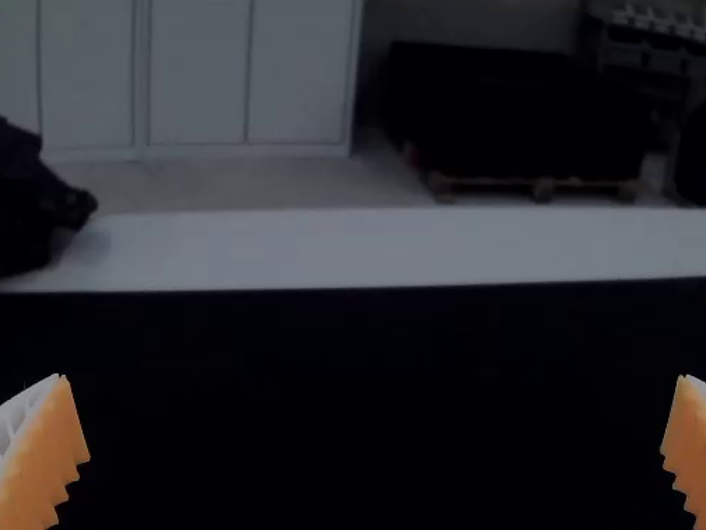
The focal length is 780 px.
point x=14, y=73 to point x=181, y=84 straight line (m):
0.82
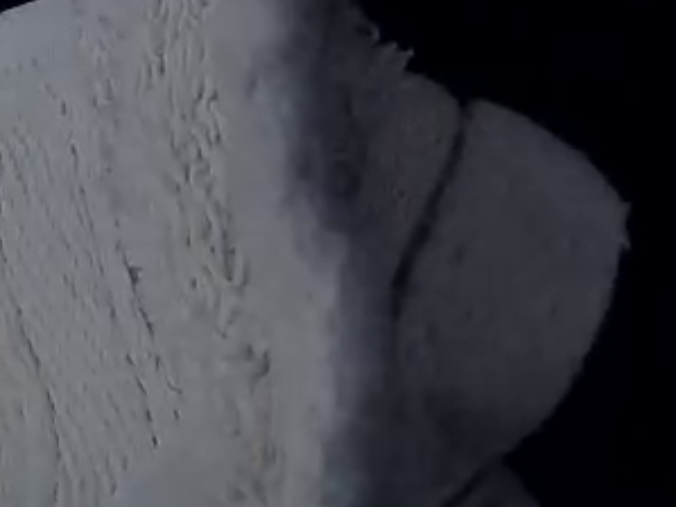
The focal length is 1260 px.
point x=130, y=295 to point x=353, y=417 straight line (m):
0.04
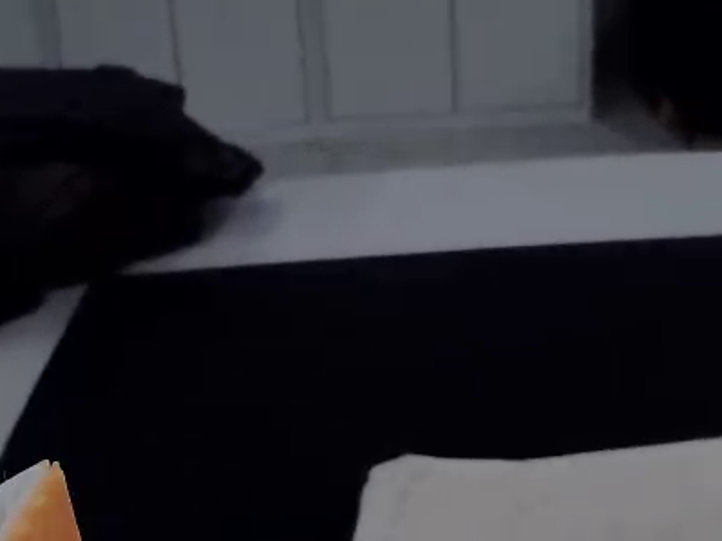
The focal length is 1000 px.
point x=534, y=147 to point x=388, y=167 straight line (m):
0.50
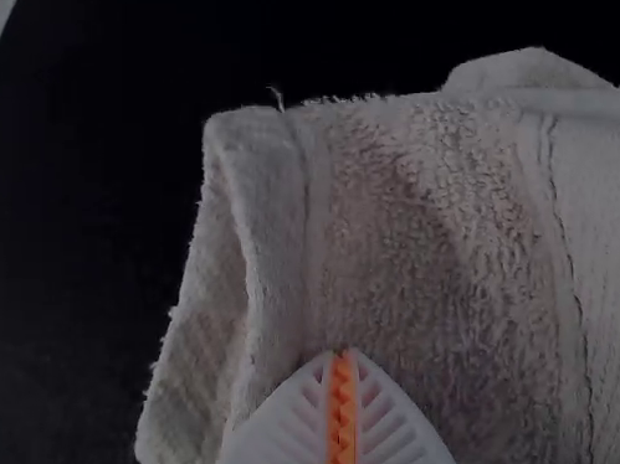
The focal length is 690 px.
point x=71, y=41 to point x=65, y=187 straight line (m):
0.12
